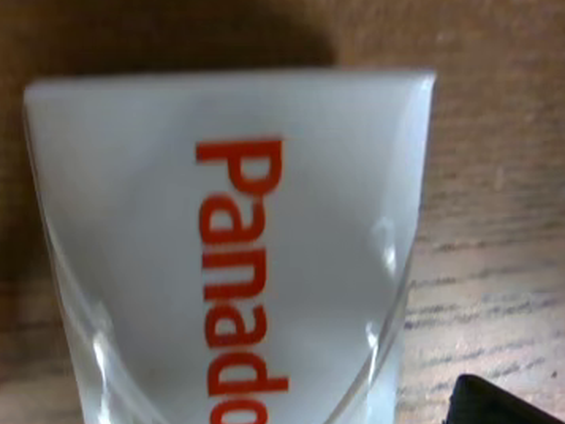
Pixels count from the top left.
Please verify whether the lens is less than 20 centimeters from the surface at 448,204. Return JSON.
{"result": true}
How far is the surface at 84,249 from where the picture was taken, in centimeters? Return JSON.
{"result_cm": 6.4}
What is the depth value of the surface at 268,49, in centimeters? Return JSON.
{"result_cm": 8.9}
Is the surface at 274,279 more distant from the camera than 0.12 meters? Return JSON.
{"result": false}
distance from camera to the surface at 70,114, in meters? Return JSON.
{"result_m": 0.060}
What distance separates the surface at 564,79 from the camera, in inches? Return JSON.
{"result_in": 4.1}
